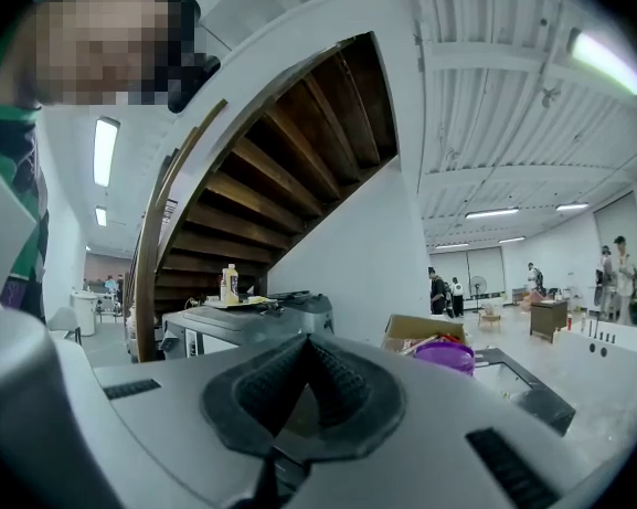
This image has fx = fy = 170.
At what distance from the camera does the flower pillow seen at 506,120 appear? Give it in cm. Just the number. no flower pillow in view
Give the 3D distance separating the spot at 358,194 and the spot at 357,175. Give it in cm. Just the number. 23
